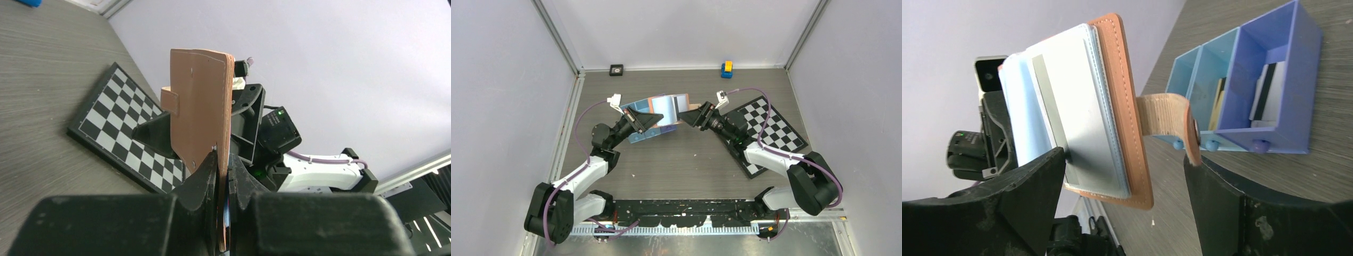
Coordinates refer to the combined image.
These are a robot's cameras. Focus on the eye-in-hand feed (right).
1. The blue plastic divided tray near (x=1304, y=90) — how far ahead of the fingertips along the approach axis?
0.117 m from the fingertips.
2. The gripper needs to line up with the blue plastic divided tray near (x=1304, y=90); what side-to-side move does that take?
Maybe 0.203 m to the right.
